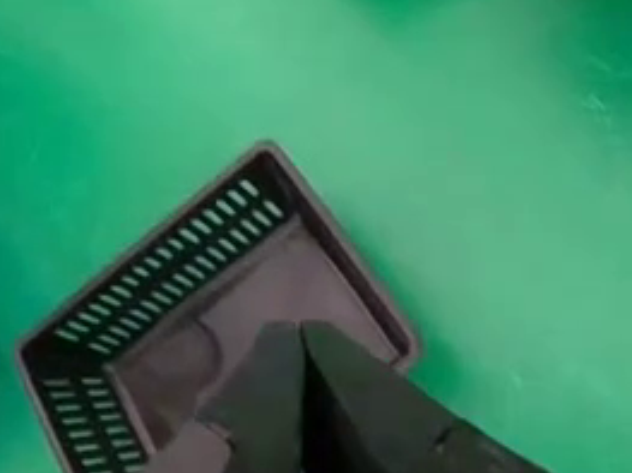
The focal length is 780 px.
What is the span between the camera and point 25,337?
340mm

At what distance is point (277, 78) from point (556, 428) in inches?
8.18

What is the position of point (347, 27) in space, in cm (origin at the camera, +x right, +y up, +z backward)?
(1.5, 10.4, -39.4)

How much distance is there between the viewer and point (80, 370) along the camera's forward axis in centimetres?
36.5

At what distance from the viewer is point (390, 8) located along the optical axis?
0.389 m

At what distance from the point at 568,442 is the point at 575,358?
33mm

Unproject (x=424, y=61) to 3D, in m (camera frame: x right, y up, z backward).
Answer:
(0.050, 0.083, -0.377)

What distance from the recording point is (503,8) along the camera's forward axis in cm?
37.1

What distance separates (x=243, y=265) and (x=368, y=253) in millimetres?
59

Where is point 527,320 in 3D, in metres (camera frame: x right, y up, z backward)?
(0.085, -0.034, -0.335)

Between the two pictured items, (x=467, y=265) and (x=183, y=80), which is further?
(x=183, y=80)

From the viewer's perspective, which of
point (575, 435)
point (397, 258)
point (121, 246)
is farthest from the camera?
point (121, 246)

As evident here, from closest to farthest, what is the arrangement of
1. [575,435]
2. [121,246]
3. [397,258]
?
[575,435]
[397,258]
[121,246]

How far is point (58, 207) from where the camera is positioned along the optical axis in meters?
0.423

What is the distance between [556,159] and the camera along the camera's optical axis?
0.347 meters

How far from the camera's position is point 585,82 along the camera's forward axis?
1.152ft

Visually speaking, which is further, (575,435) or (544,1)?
(544,1)

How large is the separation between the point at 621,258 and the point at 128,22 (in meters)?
0.285

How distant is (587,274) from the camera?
33.2 cm

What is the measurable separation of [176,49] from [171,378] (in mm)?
179

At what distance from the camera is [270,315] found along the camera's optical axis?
365 mm

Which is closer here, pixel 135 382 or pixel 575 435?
pixel 575 435

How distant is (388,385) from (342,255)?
244mm
